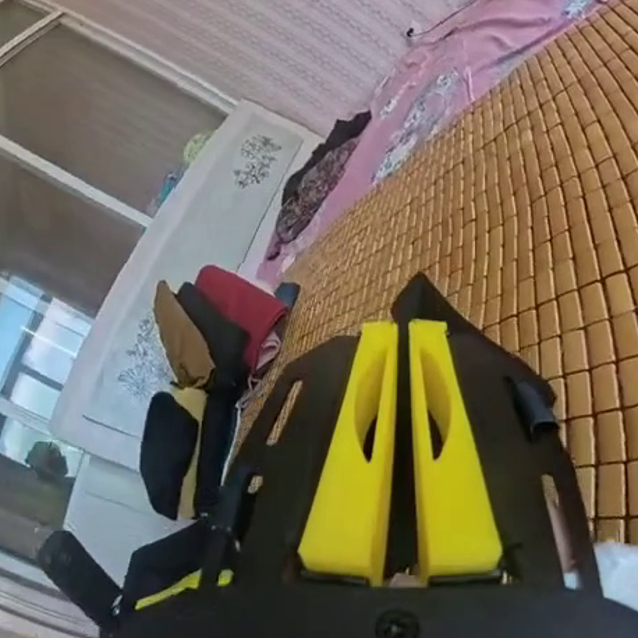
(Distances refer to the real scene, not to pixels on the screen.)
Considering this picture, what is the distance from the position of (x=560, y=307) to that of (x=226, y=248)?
1483 millimetres

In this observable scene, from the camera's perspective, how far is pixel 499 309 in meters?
0.376

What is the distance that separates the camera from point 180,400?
3.128 feet

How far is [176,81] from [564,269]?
2278 millimetres

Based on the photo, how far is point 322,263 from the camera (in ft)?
3.278

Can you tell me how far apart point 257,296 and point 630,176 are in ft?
2.860

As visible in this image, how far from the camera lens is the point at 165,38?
1.733 meters

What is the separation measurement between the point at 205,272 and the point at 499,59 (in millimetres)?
919

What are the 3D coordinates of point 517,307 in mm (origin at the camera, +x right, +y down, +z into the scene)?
(195, -12, 354)

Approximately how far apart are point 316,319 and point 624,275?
2.104 feet

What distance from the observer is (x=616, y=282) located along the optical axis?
256 mm

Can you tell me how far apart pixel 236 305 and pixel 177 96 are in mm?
1621

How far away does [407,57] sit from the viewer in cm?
136.7

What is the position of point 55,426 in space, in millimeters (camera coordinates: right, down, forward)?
(-929, 359, 1194)

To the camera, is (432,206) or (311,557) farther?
(432,206)

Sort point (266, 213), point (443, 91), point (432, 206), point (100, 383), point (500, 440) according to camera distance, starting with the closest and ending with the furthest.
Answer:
point (500, 440) → point (432, 206) → point (443, 91) → point (100, 383) → point (266, 213)

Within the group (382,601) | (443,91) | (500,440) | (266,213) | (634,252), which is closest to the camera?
(382,601)

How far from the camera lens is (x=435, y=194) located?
626mm

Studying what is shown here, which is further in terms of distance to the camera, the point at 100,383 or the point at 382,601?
the point at 100,383

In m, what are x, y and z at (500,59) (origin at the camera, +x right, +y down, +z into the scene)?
(0.353, -0.548, 0.650)

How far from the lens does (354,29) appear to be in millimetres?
1526

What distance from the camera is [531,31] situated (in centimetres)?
58.2

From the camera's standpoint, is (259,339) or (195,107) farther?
(195,107)
